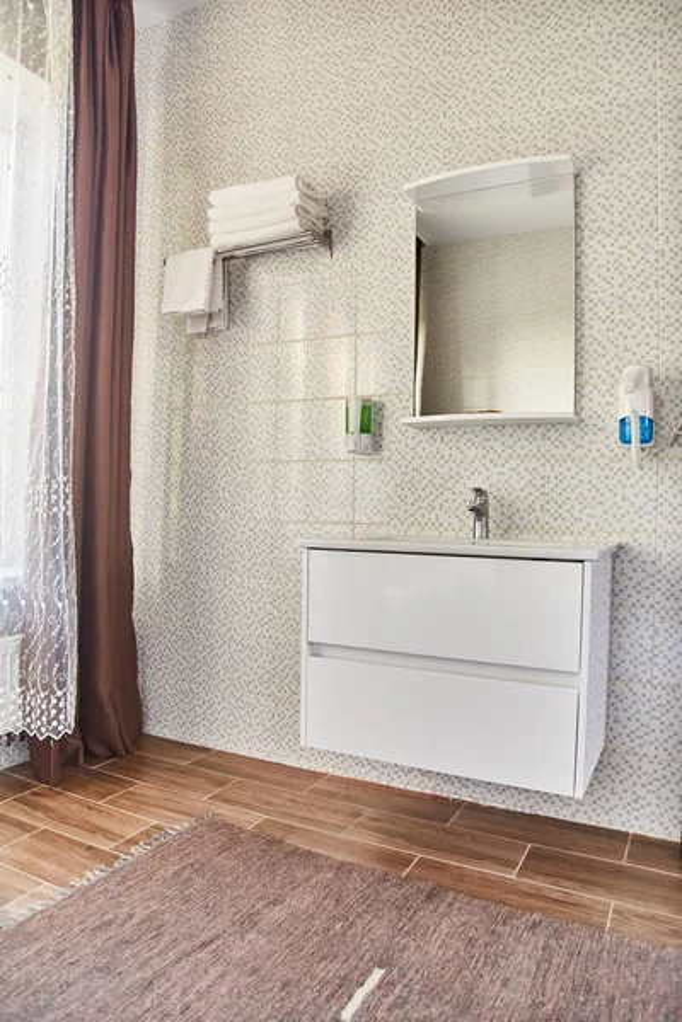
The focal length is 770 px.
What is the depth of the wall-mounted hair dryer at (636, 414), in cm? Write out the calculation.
Endpoints: (636, 365), (636, 464)
Physical span ≈ 25.8 cm
Apparent span = 464 − 365 = 99 px
Distance from the camera = focal length × physical span / apparent span = 770 × 25.8 / 99 = 200.7 cm
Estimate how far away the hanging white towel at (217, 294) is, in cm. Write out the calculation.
Endpoints: (223, 260), (189, 335)
Physical span ≈ 29.2 cm
Apparent span = √((223 − 189)² + (335 − 260)²) = 82 px
Distance from the camera = focal length × physical span / apparent span = 770 × 29.2 / 82 = 274.2 cm
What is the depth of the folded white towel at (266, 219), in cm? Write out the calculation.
Endpoints: (208, 227), (322, 218)
Physical span ≈ 36.9 cm
Apparent span = √((322 − 208)² + (227 − 218)²) = 114 px
Distance from the camera = focal length × physical span / apparent span = 770 × 36.9 / 114 = 249.2 cm
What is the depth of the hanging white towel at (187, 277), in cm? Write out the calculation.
Endpoints: (189, 250), (189, 315)
Physical span ≈ 22.5 cm
Apparent span = 315 − 250 = 65 px
Distance from the camera = focal length × physical span / apparent span = 770 × 22.5 / 65 = 266.5 cm
